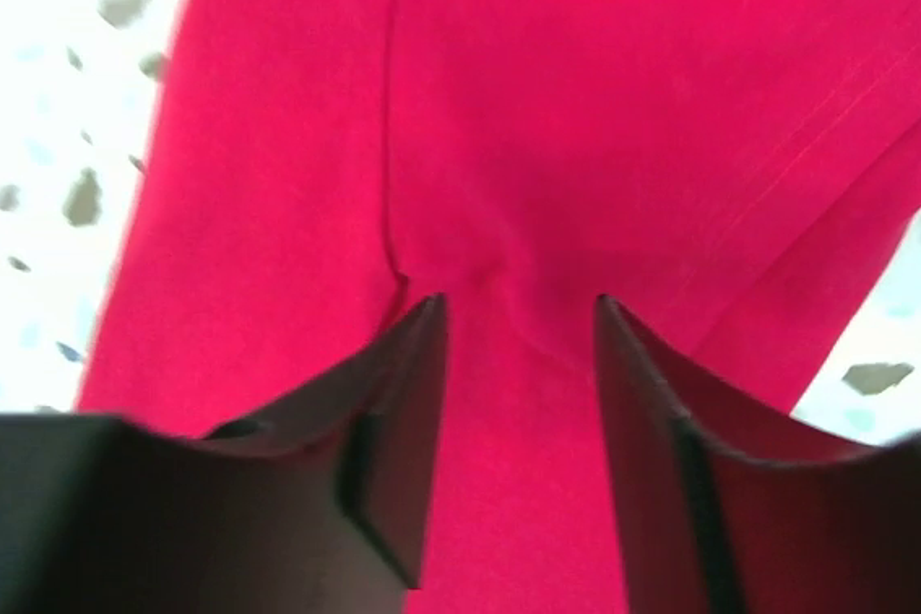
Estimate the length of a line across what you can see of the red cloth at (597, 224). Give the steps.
Actual size ≈ 24.4 cm
Edge pixels: (134, 224), (905, 224)
Apparent size = 905 - 134 = 771 px
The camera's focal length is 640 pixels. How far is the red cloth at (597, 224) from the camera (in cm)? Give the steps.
Depth = focal length · actual size / apparent size = 640 · 24.4 / 771 = 20.3 cm
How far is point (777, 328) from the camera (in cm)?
19.7
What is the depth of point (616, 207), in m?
0.192
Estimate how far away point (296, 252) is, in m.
0.209
